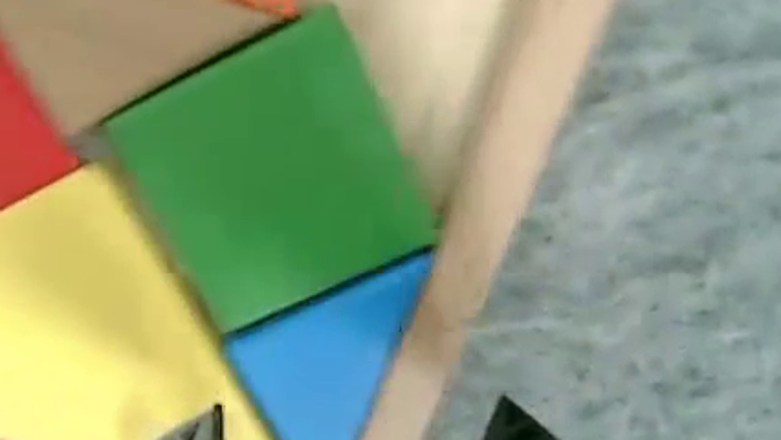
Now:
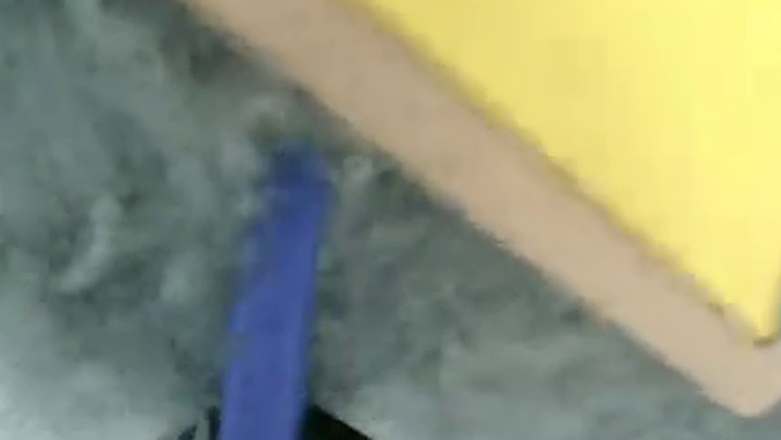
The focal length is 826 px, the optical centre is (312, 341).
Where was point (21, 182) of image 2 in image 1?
out of view
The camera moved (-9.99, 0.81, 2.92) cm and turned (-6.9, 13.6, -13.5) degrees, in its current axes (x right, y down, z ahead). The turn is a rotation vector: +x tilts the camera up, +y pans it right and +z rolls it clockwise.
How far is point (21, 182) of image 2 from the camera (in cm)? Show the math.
Same point in image 1: out of view, so can't triangulate
Depth ≈ 10.6 cm
